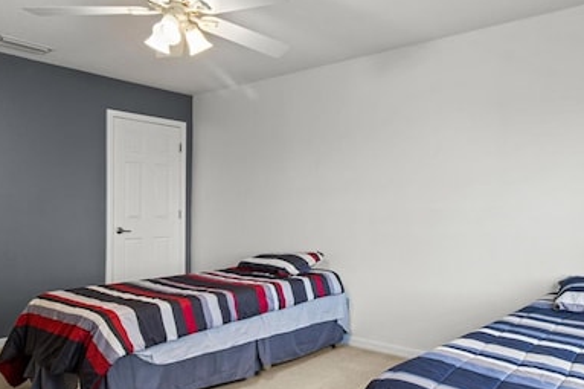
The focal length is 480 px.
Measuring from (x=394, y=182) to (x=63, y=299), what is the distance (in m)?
2.43

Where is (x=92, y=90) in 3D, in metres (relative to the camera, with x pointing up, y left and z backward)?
(0.97, 1.86, -5.01)

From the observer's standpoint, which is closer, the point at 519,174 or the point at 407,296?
the point at 519,174

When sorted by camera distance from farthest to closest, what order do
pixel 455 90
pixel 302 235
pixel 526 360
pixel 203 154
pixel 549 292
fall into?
pixel 203 154 > pixel 302 235 > pixel 455 90 > pixel 549 292 > pixel 526 360

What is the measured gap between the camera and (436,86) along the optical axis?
3609 millimetres

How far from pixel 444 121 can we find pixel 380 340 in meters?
1.87

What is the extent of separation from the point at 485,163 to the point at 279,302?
5.95ft

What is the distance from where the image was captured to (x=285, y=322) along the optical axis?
361 centimetres

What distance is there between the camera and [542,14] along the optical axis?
3.04 m

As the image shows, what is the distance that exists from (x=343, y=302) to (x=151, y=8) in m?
2.59

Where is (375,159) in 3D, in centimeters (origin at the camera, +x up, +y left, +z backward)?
(29, -71, -399)

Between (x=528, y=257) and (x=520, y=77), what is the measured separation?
4.05 ft

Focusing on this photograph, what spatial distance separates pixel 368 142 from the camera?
4.05 meters

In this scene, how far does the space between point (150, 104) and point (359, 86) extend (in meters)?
2.40

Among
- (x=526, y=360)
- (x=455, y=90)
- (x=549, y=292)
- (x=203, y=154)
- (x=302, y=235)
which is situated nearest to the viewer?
(x=526, y=360)

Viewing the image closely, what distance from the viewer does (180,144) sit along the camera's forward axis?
563 centimetres

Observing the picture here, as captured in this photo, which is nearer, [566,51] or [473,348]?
[473,348]

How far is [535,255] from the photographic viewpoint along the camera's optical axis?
9.84ft

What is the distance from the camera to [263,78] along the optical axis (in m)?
4.95

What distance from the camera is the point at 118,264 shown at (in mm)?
5129

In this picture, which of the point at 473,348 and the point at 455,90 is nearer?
the point at 473,348

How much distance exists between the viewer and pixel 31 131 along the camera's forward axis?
183 inches

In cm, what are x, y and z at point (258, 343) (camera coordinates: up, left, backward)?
(-106, 22, -343)
